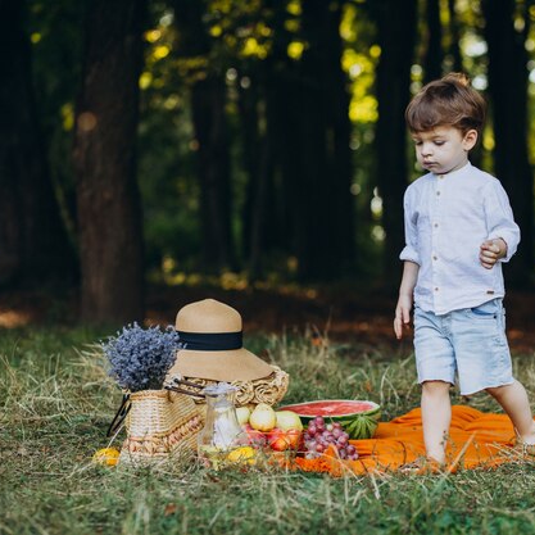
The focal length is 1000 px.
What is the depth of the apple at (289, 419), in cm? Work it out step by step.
Endpoints: (275, 424), (302, 424)
Physical span ~ 14.0 cm
Apparent span = 302 - 275 = 27 px
Depth = focal length * physical span / apparent span = 1000 * 14.0 / 27 = 518.5 cm
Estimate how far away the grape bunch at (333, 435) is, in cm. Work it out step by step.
Endpoints: (303, 450), (357, 450)
Physical span ~ 26.0 cm
Apparent span = 357 - 303 = 54 px
Depth = focal length * physical span / apparent span = 1000 * 26.0 / 54 = 481.5 cm
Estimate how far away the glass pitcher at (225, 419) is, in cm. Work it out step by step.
Endpoints: (222, 382), (222, 463)
Physical span ~ 38.0 cm
Apparent span = 463 - 382 = 81 px
Depth = focal length * physical span / apparent span = 1000 * 38.0 / 81 = 469.1 cm
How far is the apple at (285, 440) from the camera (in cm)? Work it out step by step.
Endpoints: (267, 440), (301, 440)
Physical span ~ 16.4 cm
Apparent span = 301 - 267 = 34 px
Depth = focal length * physical span / apparent span = 1000 * 16.4 / 34 = 482.4 cm
